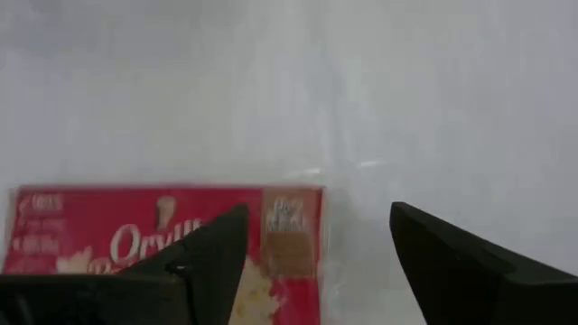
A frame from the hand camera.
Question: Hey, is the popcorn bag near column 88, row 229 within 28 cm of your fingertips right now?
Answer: yes

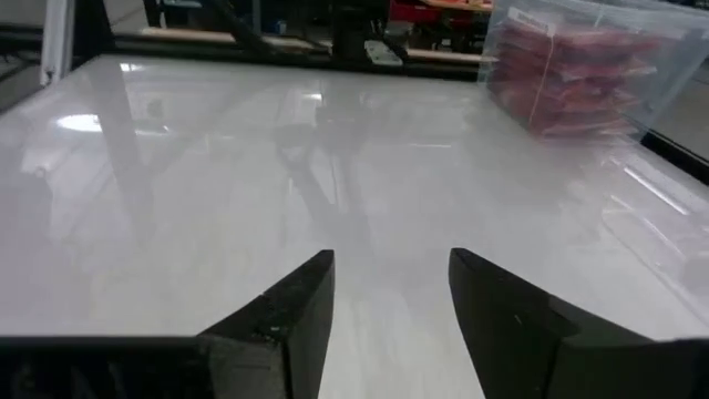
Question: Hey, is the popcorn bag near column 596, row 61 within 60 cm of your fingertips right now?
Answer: yes

